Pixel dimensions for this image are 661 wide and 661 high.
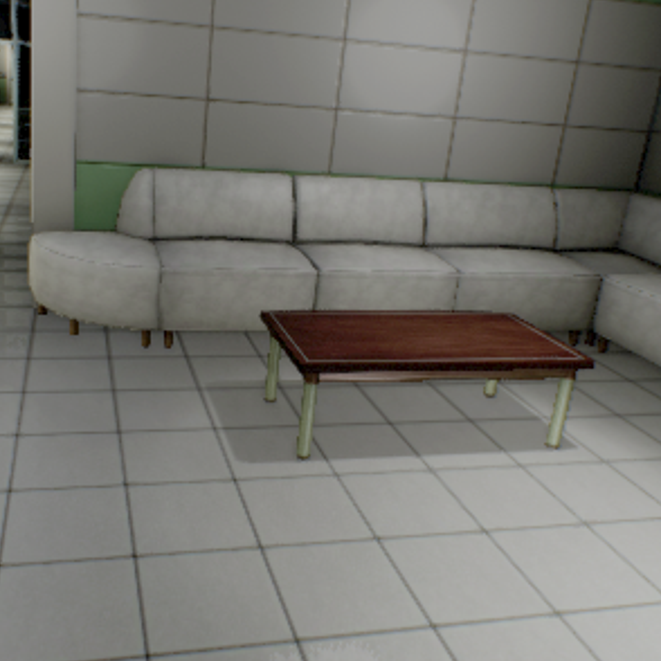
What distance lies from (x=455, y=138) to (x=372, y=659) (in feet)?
14.4

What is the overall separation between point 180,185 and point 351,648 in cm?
353

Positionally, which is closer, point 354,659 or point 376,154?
point 354,659

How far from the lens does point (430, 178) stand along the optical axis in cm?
592

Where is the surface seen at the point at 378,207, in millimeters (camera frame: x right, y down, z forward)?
(339, -959, 5603)

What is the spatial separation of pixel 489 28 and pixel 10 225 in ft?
17.3

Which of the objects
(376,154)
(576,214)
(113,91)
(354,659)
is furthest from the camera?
(576,214)

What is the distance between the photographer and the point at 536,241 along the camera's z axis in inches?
241

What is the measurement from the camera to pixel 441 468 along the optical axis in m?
3.74

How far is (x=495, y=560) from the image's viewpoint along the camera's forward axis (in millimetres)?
3081

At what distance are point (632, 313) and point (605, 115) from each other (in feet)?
6.17

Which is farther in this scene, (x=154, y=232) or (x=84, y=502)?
(x=154, y=232)

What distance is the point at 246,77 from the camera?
5.14m

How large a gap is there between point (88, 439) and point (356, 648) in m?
1.72

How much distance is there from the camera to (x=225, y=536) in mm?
2948

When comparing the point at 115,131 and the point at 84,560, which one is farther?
the point at 115,131

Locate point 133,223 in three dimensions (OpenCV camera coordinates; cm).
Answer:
(-143, -77, 499)

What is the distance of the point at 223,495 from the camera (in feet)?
10.6

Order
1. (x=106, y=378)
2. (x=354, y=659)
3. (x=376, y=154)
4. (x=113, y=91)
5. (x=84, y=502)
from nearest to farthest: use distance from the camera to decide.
1. (x=354, y=659)
2. (x=84, y=502)
3. (x=106, y=378)
4. (x=113, y=91)
5. (x=376, y=154)

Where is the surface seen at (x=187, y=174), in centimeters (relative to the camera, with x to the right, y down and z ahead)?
(-106, -115, 511)

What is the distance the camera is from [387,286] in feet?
16.8

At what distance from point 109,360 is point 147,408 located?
0.70 meters

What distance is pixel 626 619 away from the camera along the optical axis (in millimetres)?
2869
